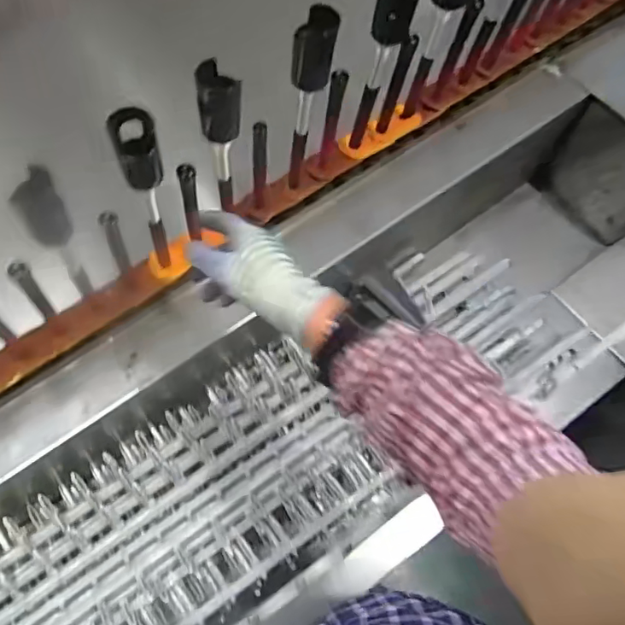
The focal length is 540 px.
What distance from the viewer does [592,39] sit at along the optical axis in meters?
0.953

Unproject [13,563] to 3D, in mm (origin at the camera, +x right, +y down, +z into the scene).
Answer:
(-366, 308, 570)

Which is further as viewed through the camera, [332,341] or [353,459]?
[353,459]

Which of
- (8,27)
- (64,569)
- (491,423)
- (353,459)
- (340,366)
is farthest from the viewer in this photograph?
(8,27)

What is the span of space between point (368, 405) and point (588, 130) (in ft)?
2.293

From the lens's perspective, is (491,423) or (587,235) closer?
(491,423)

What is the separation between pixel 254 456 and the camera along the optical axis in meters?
0.691

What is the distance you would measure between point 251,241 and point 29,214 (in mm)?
194

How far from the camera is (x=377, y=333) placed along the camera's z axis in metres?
0.432

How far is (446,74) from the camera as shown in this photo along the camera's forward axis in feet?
2.627

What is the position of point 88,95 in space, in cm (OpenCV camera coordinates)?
(-43.6, -40.3, 101.6)

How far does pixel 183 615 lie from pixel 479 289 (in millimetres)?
607

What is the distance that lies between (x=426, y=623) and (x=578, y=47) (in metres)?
0.862

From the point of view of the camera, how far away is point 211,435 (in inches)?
26.44

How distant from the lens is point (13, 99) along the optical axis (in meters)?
0.963

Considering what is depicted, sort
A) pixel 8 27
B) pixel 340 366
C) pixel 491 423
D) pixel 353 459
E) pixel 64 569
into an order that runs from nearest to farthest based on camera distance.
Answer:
pixel 491 423, pixel 340 366, pixel 64 569, pixel 353 459, pixel 8 27

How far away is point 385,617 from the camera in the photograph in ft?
1.689

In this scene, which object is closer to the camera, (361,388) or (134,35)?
(361,388)

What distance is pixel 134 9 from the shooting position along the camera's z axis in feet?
3.193

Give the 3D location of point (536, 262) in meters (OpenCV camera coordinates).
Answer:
(0.386, -0.076, 1.058)

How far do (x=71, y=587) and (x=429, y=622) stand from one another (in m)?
0.410

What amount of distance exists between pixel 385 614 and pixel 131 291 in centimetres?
45.9

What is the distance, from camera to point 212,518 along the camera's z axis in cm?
63.2
